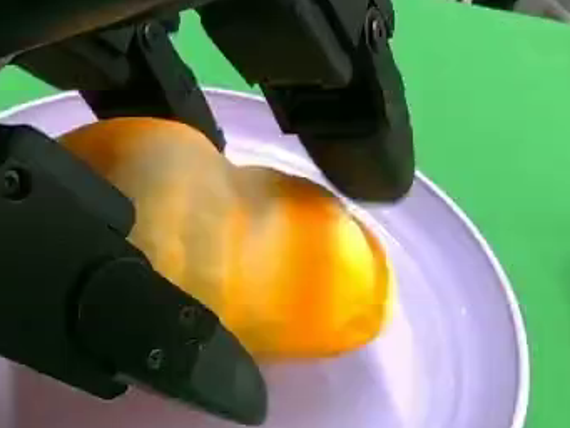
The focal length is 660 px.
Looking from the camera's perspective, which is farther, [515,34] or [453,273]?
[515,34]

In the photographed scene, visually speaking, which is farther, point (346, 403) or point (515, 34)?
point (515, 34)

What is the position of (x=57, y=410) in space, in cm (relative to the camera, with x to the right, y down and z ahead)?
(-6.0, 5.2, 18.0)

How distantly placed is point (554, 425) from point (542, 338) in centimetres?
3.8

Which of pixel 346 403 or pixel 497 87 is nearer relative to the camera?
pixel 346 403

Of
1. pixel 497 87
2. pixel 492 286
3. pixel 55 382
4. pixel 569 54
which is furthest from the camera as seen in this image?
pixel 569 54

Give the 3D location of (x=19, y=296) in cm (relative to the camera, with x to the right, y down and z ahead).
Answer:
(-3.5, 1.1, 8.9)

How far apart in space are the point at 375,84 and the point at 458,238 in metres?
0.12

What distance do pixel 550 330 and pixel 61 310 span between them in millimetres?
208

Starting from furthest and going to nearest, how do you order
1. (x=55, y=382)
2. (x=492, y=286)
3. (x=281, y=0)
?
(x=492, y=286) → (x=55, y=382) → (x=281, y=0)

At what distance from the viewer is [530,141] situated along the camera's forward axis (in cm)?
36.7

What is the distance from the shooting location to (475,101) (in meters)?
0.39

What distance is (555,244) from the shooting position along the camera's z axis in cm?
29.6

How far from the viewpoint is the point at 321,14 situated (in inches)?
4.81

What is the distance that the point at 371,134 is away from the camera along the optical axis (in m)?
0.14

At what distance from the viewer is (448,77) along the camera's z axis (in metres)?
0.41

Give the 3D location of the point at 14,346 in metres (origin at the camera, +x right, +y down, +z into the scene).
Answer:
(-0.036, 0.017, 0.089)

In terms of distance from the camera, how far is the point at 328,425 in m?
0.20

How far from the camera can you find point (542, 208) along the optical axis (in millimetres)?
317

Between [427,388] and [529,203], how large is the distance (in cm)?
14.3

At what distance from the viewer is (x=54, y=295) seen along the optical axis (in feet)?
0.30

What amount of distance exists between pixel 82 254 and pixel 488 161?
0.28 m

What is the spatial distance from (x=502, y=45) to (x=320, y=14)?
0.39m
